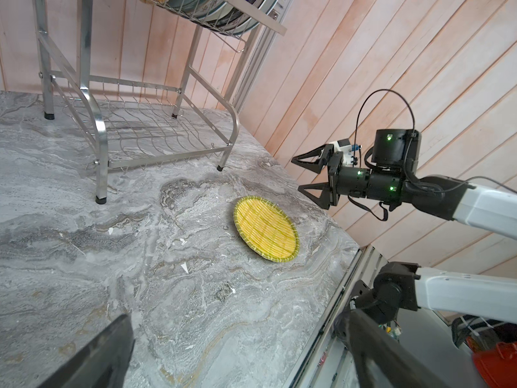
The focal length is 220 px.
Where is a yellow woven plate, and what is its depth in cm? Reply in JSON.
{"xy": [266, 228], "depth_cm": 51.8}
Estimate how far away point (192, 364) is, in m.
0.285
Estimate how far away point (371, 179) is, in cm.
40.3
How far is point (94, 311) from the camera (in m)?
0.273
